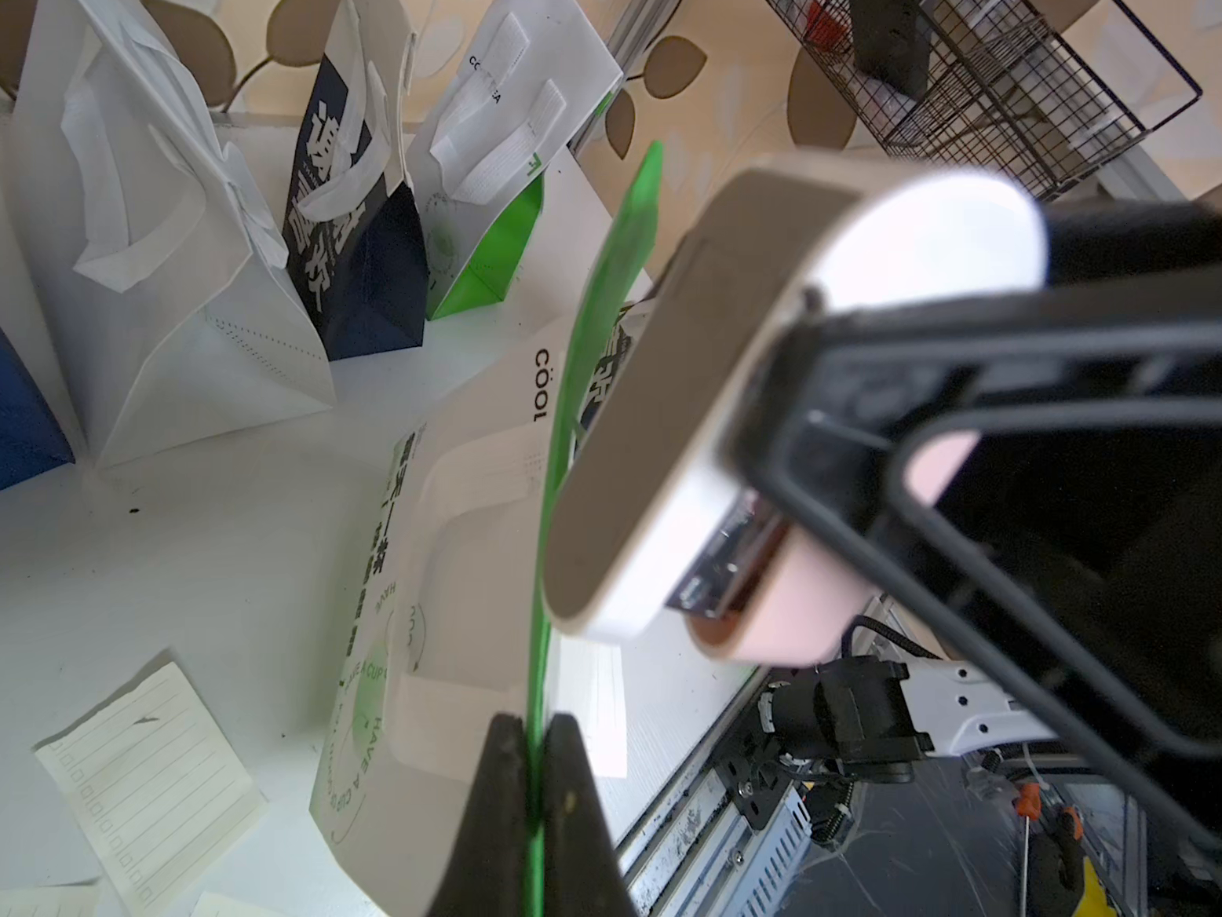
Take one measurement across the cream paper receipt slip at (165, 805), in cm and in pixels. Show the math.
Actual span ≈ 10.1 cm
Opposite edges: (102, 708), (206, 868)
Span in the image = √((206 − 102)² + (868 − 708)²) = 191 px
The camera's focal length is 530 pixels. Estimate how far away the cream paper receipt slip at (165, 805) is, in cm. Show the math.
Depth = focal length × actual span ÷ span in the image = 530 × 10.1 ÷ 191 = 28.0 cm
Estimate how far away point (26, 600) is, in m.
0.301
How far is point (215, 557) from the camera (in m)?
0.354
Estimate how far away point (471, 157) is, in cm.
44.4
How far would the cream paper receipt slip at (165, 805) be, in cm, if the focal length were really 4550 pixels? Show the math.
Depth = focal length × actual span ÷ span in the image = 4550 × 10.1 ÷ 191 = 240.6 cm
